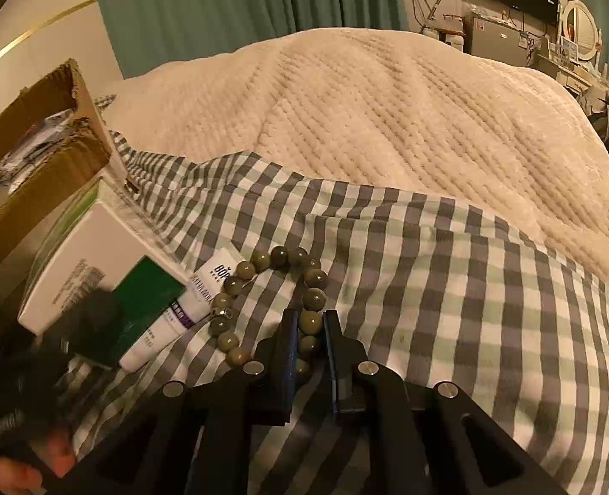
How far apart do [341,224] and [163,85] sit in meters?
0.53

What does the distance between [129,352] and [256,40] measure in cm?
199.5

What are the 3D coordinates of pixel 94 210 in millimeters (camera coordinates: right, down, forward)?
(-94, -17, 88)

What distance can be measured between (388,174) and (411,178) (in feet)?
0.07

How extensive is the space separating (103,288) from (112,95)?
0.77m

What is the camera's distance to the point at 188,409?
0.06 metres

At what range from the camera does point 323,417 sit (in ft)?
0.27

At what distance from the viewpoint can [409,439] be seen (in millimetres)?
46

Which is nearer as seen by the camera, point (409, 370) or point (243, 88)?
point (409, 370)

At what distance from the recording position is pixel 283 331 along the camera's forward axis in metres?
0.10

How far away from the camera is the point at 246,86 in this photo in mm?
294

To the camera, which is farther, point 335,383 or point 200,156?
point 200,156

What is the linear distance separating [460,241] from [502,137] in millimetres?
170

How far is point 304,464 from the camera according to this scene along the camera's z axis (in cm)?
7.2

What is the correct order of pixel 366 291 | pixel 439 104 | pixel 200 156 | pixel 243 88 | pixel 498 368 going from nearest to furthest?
1. pixel 498 368
2. pixel 366 291
3. pixel 439 104
4. pixel 200 156
5. pixel 243 88

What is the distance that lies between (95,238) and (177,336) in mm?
79

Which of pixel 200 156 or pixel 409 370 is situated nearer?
pixel 409 370

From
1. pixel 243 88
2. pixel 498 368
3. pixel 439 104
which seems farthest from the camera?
pixel 243 88

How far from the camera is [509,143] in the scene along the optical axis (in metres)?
0.18

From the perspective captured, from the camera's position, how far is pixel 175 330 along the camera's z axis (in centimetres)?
14.2

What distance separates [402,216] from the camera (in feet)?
0.46

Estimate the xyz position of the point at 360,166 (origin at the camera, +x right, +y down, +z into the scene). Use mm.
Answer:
(44, -64, 196)

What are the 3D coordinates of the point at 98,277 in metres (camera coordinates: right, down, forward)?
(-0.103, 0.014, 0.100)
